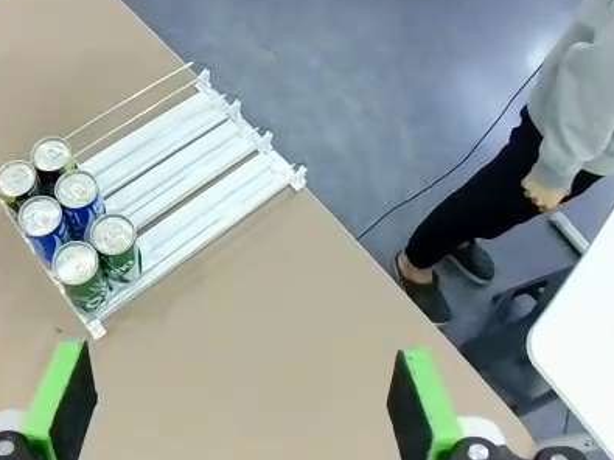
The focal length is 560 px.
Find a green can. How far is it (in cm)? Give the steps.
Position in the image: (75, 266)
Edges: (64, 288), (98, 265)
Apparent size = √((98 - 64)² + (288 - 265)²) = 41 px
True size ≈ 4.6 cm
Distance = focal length × true size / apparent size = 560 × 4.6 / 41 = 62.8 cm
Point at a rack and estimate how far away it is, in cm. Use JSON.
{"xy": [196, 168], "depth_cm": 82.7}
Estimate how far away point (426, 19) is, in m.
2.299
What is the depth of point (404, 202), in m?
1.876
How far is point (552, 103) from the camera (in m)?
0.822
